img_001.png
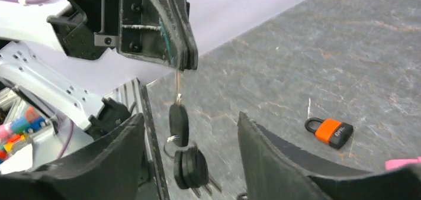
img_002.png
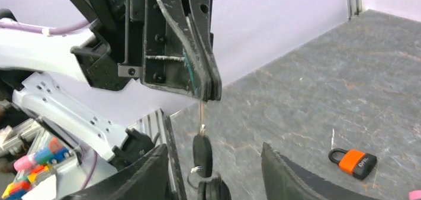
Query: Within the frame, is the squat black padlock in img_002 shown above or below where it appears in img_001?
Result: Below
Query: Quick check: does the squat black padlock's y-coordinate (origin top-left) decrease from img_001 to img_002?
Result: No
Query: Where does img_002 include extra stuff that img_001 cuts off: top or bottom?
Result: Top
